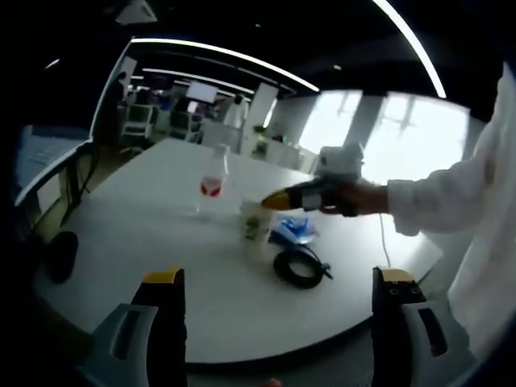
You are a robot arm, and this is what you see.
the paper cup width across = 54 millimetres.
